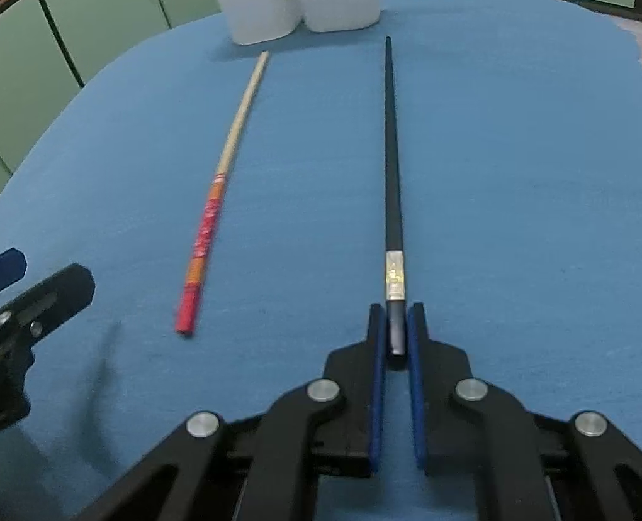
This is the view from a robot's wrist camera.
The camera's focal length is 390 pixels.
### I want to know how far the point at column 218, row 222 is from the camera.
Its depth is about 18.2 centimeters.

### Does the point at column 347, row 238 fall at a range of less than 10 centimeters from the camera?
no

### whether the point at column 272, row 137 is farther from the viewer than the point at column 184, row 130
no

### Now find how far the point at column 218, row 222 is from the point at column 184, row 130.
Just about 10.4 centimeters.

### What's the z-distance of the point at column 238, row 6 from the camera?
Maybe 27.9 centimeters.

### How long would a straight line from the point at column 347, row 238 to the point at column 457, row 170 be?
It's about 6.1 centimeters.

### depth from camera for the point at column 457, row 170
Maybe 16.4 centimeters.

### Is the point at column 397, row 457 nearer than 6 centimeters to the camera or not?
no

